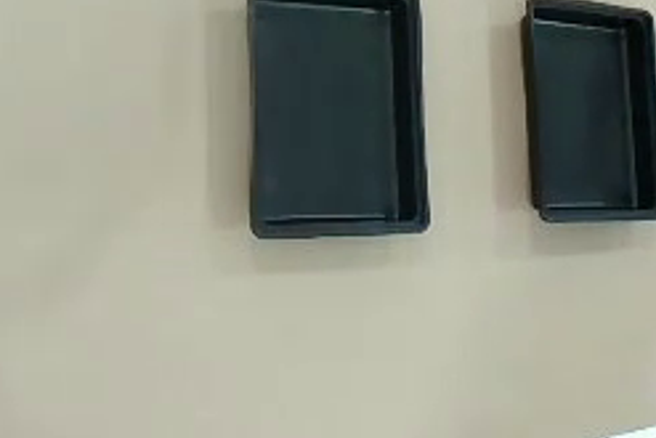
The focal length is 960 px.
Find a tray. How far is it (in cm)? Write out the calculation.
Position in the image: (333, 46)
Endpoints: (254, 106), (422, 104)
Size in pixels = sqrt((422 - 254)**2 + (106 - 104)**2) = 168 px
Physical size ~ 12.8 cm
Distance = focal length * physical size / size in pixels = 960 * 12.8 / 168 = 73.1 cm
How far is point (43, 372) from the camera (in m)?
0.61
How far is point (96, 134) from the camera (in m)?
0.63
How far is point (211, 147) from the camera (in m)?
0.67
